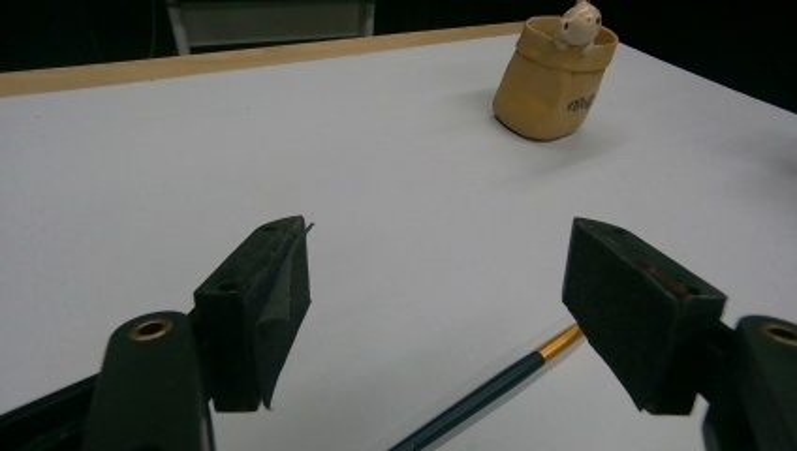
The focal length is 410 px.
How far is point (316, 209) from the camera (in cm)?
24.8
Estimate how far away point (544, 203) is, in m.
0.28
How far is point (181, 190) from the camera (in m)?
0.24
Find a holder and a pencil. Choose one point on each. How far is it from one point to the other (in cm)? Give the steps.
Holder: pixel (555, 79), depth ≈ 30.6 cm
Pencil: pixel (489, 395), depth ≈ 16.9 cm
Offset across the image ≈ 19.8 cm
Depth offset = 30.6 - 16.9 = 13.7 cm
Straight-line distance = sqrt(offset across the image^2 + depth offset^2) = sqrt(19.8^2 + 13.7^2) = 24.1 cm
